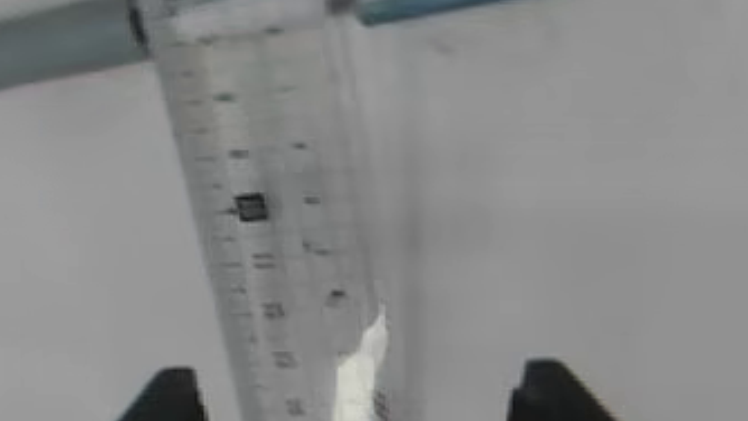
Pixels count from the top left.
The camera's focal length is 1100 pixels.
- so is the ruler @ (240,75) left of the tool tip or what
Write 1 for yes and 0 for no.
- 1
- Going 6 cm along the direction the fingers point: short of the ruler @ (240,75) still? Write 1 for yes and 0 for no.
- 1
